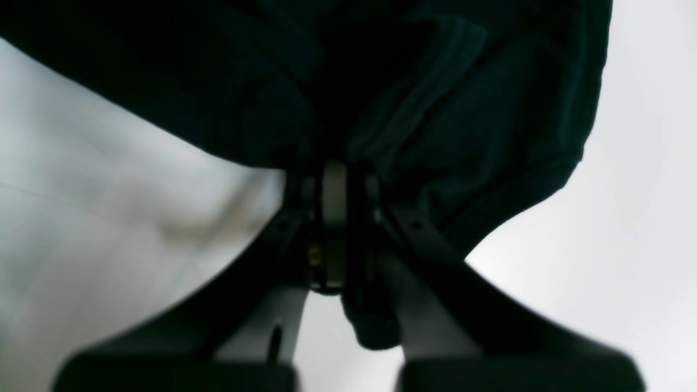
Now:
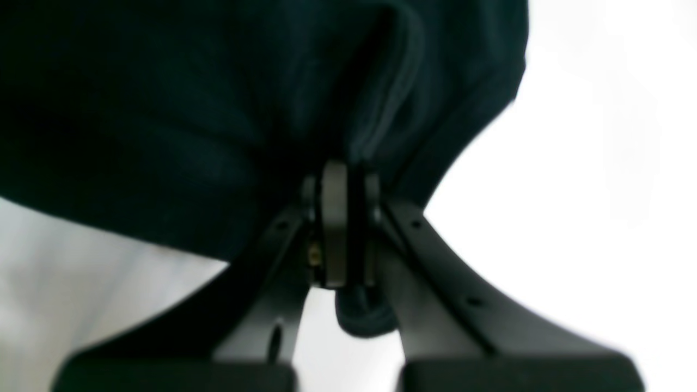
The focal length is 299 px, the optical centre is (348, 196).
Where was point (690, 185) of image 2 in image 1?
[684, 255]
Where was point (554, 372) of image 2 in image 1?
on the gripper
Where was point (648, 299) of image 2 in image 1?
[642, 361]
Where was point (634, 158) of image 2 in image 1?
[633, 227]
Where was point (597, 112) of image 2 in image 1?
[600, 184]
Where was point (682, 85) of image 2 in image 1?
[679, 162]
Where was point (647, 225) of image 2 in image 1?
[643, 291]
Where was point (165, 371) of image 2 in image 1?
on the gripper
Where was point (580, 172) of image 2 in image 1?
[583, 238]
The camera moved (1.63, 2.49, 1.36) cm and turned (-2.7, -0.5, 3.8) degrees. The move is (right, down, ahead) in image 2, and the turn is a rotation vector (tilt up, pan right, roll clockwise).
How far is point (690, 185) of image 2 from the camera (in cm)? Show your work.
Same point in image 1: (684, 255)
Lens distortion: too large to triangulate
Estimated depth ~ 20.6 cm
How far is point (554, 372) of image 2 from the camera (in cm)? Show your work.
Same point in image 1: it moves with the camera, so can't triangulate
Estimated depth ~ 3.6 cm
